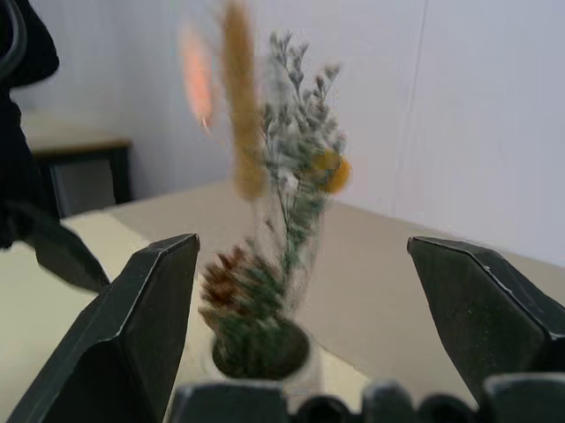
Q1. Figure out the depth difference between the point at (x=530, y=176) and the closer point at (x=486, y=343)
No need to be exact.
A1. roughly 46 cm

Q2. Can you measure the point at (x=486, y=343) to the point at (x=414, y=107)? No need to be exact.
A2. roughly 62 cm

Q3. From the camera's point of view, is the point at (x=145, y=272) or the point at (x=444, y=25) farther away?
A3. the point at (x=444, y=25)

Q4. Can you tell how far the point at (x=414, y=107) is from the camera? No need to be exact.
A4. roughly 62 cm

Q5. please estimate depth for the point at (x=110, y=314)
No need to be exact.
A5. roughly 6 cm

